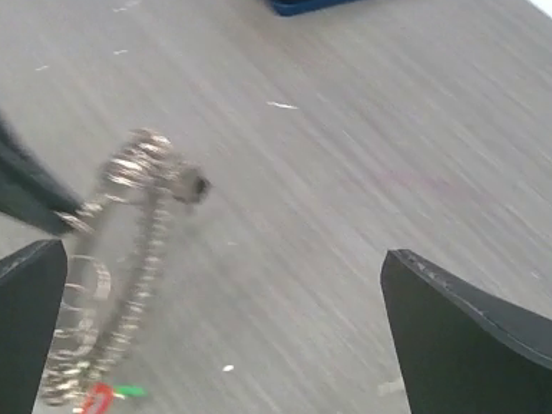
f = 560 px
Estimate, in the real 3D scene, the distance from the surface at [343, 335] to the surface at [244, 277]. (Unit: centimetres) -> 8.4 centimetres
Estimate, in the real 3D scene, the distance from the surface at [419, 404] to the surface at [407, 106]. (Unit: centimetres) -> 43.8 centimetres
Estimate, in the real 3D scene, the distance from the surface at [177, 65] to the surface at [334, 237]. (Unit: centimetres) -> 21.6 centimetres
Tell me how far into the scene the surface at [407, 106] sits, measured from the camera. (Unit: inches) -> 20.9 inches
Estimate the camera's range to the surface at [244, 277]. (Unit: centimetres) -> 42.8 centimetres
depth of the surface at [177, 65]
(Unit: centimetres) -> 51.4 centimetres
